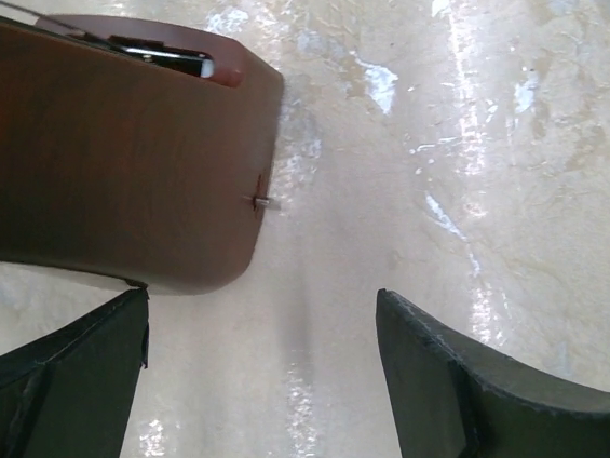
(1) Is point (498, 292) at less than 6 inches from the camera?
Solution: nope
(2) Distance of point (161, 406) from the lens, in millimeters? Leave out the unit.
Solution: 235
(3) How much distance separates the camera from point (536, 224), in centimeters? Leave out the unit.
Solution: 22.7
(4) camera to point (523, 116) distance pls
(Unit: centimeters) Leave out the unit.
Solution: 22.6
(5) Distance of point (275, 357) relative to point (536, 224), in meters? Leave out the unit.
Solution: 0.142
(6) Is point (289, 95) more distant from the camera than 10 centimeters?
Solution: yep
